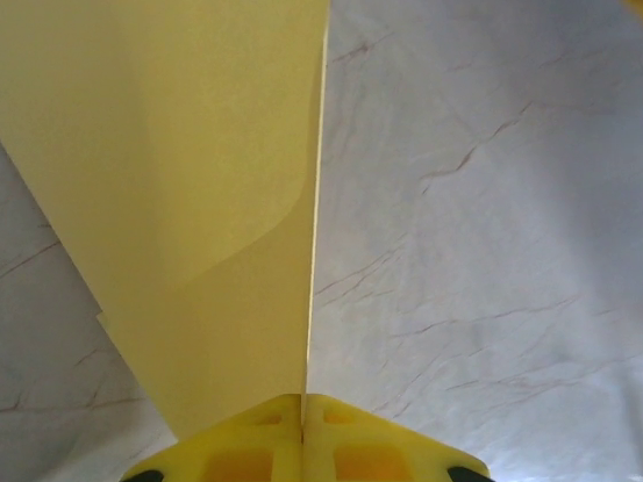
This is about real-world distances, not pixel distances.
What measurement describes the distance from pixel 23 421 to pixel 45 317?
0.022 m

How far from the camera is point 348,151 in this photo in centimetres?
13.7

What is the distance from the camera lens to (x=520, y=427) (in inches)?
7.20

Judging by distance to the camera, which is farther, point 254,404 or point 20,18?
point 254,404

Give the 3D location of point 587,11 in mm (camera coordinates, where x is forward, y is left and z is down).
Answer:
(204, -115, -100)

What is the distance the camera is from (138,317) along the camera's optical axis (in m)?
0.104

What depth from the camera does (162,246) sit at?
10.6cm

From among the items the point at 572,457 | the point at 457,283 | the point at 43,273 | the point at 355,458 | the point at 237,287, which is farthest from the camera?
the point at 572,457

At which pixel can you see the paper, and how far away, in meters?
(188, 177), 0.109 meters

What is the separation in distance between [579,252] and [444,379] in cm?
9.2

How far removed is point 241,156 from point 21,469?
0.284 feet

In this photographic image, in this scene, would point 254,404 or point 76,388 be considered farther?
point 254,404

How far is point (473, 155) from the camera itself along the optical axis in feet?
0.546

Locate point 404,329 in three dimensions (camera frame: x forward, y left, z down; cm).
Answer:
(15.0, -2.7, 2.9)

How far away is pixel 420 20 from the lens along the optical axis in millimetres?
152

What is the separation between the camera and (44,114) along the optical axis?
9.2cm

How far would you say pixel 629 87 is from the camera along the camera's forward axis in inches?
8.80

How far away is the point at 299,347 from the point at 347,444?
0.190 feet
